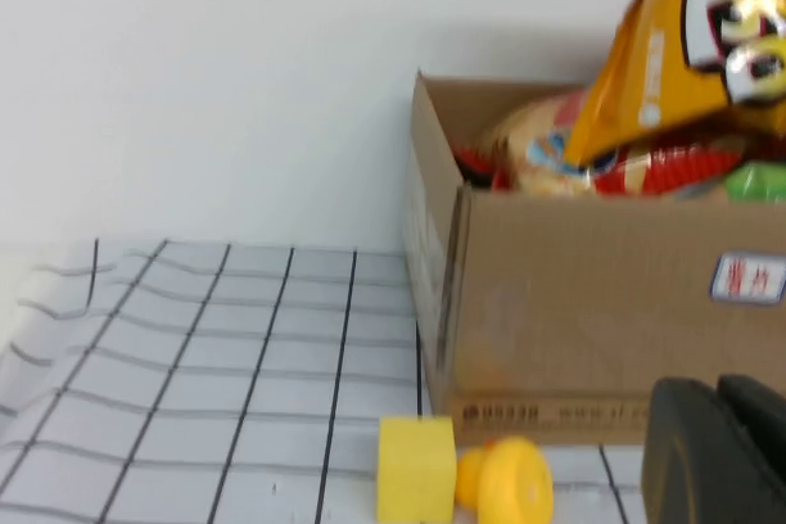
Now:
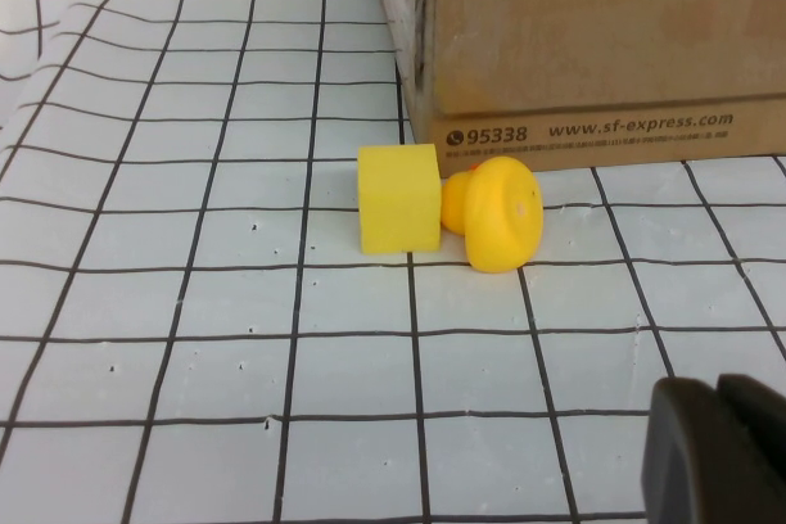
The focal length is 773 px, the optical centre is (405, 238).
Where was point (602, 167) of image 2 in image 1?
[610, 446]
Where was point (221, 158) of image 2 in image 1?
[249, 412]
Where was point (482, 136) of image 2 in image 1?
[496, 412]
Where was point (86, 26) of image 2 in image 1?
[138, 275]
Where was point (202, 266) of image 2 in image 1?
out of view
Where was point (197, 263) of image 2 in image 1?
[216, 523]
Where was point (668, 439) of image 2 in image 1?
on the gripper
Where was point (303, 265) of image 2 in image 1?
out of view
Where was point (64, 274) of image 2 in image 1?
out of view
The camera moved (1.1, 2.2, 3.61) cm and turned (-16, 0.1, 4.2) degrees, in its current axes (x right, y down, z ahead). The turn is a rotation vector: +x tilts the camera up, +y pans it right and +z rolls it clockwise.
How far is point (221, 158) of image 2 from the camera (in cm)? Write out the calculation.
Same point in image 1: (249, 412)
Lens distortion: small
Corrected for the turn = (249, 412) rotated by (16, -0.1, -4.2) degrees = (256, 204)
Disparity in y = 204 - 158 = 46 px
Pixels from centre = 204 - 238 = -34 px
Depth = (focal length * move down - pixels from centre * move ahead) / disparity = (773 * 2.2 - (-34) * 3.61) / 46 = (1700.6 - (-122.74)) / 46 = 1823.34 / 46 = 39.6 cm
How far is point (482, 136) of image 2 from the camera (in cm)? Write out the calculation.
Same point in image 1: (496, 412)
Lens distortion: small
Corrected for the turn = (496, 412) rotated by (16, -0.1, -4.2) degrees = (497, 187)
Disparity in y = 187 - 136 = 51 px
Pixels from centre = 187 - 238 = -51 px
Depth = (focal length * move down - pixels from centre * move ahead) / disparity = (773 * 2.2 - (-51) * 3.61) / 51 = (1700.6 - (-184.11)) / 51 = 1884.71 / 51 = 37.0 cm
